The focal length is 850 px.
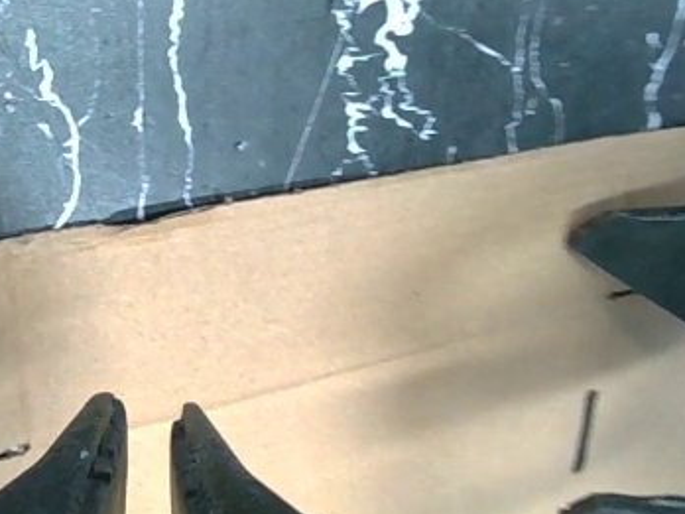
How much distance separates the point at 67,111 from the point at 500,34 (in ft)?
0.351

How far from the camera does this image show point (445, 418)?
0.803 ft

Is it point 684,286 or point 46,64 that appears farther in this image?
point 684,286

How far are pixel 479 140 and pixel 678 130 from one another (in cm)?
7.2

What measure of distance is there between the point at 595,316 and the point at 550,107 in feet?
0.226

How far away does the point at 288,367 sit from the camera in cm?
20.7

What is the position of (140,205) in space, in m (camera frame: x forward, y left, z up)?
(0.173, 0.042, 0.011)

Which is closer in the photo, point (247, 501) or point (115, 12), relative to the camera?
point (247, 501)

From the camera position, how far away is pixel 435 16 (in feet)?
0.663

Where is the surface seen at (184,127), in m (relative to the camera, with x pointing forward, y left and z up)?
(0.173, 0.033, 0.027)

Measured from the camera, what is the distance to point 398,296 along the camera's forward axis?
221 millimetres

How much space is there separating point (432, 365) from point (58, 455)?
14.2 centimetres

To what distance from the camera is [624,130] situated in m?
0.251

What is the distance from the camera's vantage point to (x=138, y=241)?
0.565ft

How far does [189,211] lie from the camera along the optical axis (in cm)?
17.8

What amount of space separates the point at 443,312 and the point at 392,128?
53 millimetres

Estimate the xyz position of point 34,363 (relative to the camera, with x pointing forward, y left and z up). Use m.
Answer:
(0.167, 0.063, -0.022)

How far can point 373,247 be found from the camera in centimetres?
21.1

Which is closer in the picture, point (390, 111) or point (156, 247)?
point (156, 247)

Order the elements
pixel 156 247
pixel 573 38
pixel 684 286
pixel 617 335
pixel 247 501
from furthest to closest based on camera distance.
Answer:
1. pixel 617 335
2. pixel 684 286
3. pixel 573 38
4. pixel 156 247
5. pixel 247 501

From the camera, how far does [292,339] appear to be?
8.06 inches

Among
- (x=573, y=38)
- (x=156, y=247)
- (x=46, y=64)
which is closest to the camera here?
(x=46, y=64)

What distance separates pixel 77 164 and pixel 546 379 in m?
0.159
